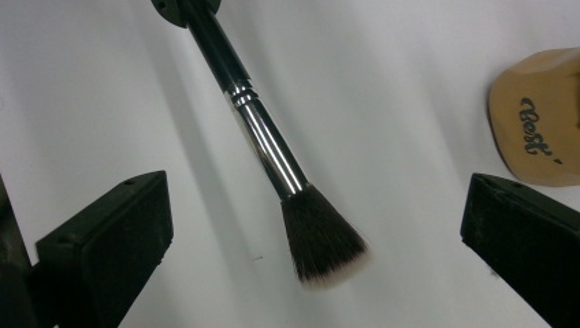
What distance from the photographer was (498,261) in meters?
0.076

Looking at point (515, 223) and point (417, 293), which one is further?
point (417, 293)

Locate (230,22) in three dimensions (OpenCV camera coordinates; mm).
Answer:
(-37, -90, 188)

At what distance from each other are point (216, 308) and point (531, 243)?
160 mm

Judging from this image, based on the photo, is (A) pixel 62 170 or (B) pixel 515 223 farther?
(A) pixel 62 170

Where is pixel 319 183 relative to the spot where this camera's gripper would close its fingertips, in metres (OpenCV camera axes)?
(0.010, 0.006, 0.073)

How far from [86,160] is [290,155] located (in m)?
0.138

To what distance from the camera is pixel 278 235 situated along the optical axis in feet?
0.593

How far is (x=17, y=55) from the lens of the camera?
17.4 cm

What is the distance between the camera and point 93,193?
6.80 inches

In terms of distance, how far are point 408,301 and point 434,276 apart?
23 millimetres

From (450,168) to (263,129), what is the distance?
0.146 m

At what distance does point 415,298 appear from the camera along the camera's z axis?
185 mm

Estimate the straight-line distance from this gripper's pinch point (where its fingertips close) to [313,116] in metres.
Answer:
0.084

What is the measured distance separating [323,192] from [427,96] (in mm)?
94

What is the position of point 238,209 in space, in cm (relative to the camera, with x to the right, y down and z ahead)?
(-3.1, 2.8, 18.0)

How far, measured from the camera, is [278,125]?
7.31 inches

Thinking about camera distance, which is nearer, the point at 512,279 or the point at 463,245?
the point at 512,279

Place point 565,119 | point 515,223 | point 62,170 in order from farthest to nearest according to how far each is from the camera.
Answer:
point 62,170, point 565,119, point 515,223

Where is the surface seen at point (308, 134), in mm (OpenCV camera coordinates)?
(12, -18, 187)

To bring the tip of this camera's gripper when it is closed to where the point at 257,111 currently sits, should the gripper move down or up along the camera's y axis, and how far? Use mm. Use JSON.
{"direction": "up", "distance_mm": 25}

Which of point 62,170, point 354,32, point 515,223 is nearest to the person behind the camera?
point 515,223

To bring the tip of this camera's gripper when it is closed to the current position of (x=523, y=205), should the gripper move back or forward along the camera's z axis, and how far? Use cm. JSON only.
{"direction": "back", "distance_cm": 4.4}

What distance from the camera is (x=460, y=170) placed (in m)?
0.194

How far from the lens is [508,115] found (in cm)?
17.8

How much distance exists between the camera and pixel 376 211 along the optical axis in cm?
18.7

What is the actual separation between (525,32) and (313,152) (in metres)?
0.173
